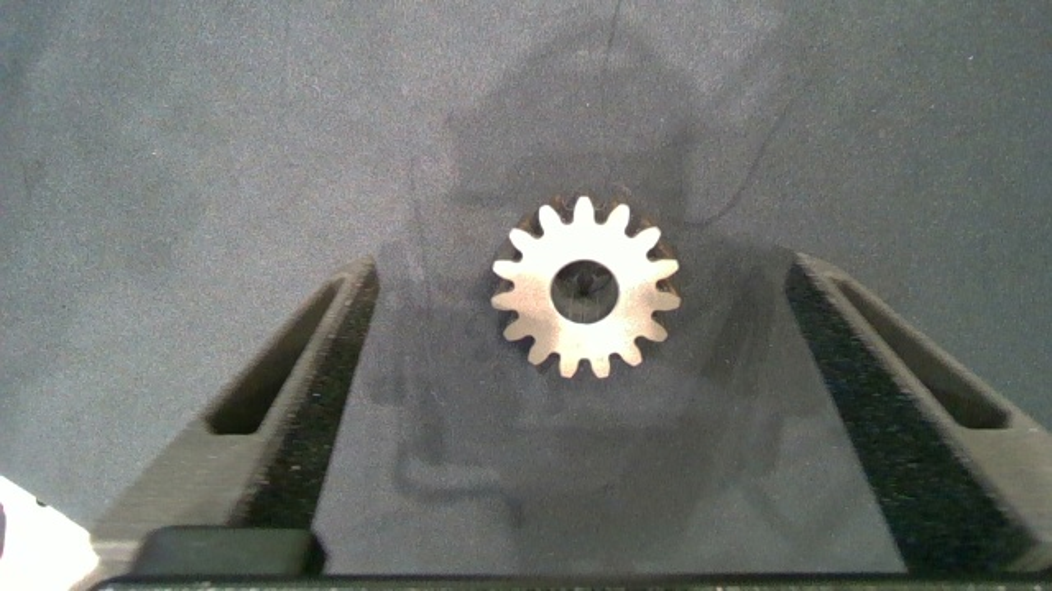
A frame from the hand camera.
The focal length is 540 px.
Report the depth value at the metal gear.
12.3cm
